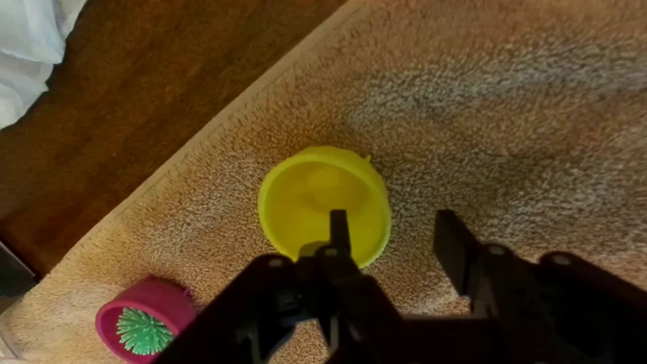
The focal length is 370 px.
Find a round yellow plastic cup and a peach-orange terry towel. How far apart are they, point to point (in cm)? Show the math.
Round yellow plastic cup: at (313, 197), depth ≈ 18.8 cm
Peach-orange terry towel: at (505, 126), depth ≈ 16.4 cm
Difference in the image plane ≈ 9.2 cm
Depth difference = 18.8 − 16.4 = 2.4 cm
Straight-line distance = √(difference in the image plane² + depth difference²) = √(9.2² + 2.4²) = 9.5 cm
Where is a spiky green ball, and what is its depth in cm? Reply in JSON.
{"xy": [144, 331], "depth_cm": 23.1}
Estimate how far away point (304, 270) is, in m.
0.124
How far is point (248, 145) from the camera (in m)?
0.195
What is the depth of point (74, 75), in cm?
20.2
